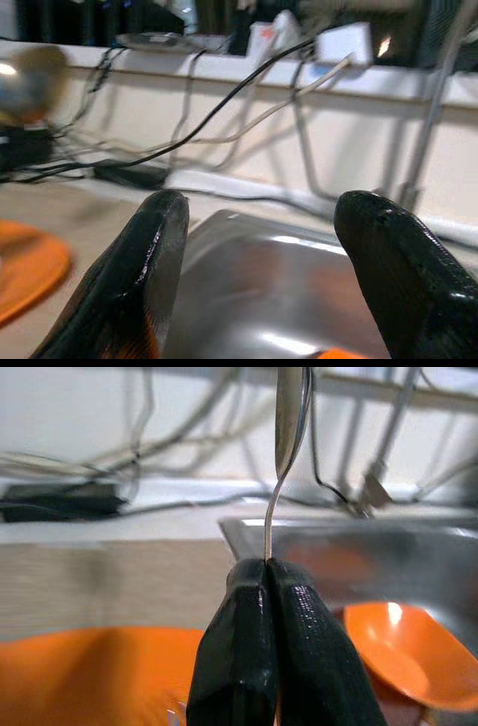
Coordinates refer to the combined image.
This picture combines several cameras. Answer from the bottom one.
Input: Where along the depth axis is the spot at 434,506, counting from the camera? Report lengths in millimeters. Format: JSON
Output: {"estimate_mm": 625}
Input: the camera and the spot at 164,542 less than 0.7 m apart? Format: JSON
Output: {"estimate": true}
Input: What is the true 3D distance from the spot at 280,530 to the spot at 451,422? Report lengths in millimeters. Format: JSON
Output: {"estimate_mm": 416}
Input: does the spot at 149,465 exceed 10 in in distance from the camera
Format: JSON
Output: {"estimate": true}
